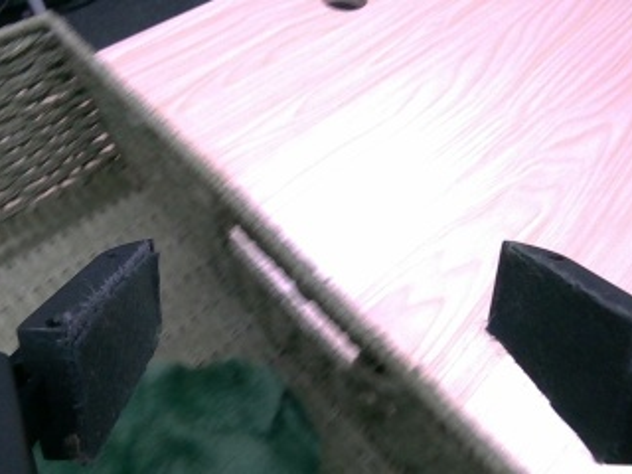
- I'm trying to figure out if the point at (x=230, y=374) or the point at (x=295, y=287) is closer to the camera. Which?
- the point at (x=295, y=287)
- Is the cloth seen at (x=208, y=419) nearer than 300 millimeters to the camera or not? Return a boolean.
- true
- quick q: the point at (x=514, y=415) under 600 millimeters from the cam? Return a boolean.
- true
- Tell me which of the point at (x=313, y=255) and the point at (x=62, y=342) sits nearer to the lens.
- the point at (x=62, y=342)
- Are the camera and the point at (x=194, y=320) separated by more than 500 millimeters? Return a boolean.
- false
